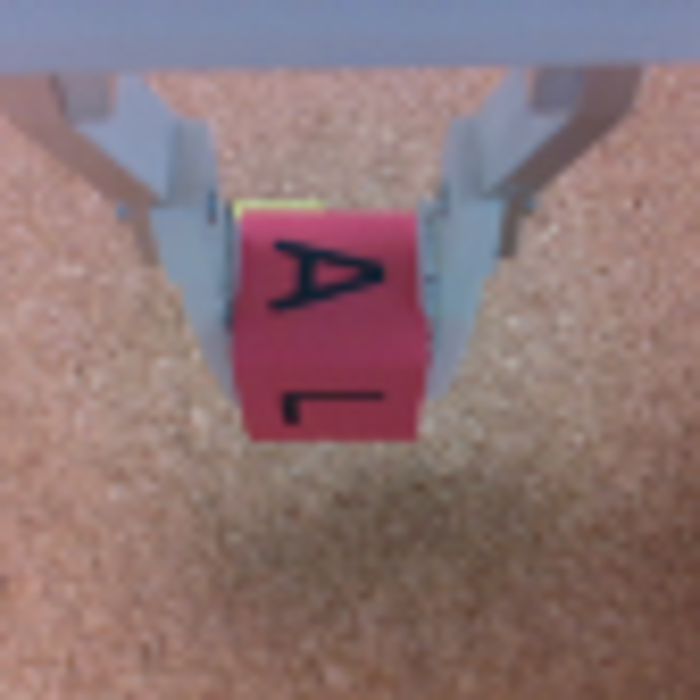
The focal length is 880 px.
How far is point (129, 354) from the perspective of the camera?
0.897 ft

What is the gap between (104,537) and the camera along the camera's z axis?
0.778 ft

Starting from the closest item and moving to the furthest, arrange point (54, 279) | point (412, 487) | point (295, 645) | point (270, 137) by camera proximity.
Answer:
point (295, 645), point (412, 487), point (54, 279), point (270, 137)

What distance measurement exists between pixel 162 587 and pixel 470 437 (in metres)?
0.095

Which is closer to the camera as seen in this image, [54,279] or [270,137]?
[54,279]

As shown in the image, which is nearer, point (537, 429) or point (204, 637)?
point (204, 637)

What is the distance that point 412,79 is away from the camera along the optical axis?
0.351 metres

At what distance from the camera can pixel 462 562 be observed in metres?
0.232

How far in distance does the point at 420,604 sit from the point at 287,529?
41 mm

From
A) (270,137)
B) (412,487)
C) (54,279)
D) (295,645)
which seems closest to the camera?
(295,645)

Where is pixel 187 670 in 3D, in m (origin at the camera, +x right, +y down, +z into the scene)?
(-0.042, 0.078, 0.216)

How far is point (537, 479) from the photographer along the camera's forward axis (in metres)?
0.247

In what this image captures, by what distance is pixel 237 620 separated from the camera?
22.3 centimetres

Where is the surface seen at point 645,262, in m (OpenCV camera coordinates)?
(0.097, -0.030, 0.296)

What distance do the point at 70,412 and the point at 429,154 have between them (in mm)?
159

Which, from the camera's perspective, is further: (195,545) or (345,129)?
(345,129)

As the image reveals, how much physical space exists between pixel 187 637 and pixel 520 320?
0.456 feet

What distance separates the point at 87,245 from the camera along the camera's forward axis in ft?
0.986

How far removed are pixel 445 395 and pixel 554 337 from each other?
1.65 inches

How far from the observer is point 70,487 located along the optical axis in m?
0.246

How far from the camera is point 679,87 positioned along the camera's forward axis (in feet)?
1.158

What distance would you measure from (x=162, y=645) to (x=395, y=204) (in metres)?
0.169

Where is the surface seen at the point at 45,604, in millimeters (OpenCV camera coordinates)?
(-80, 65, 226)
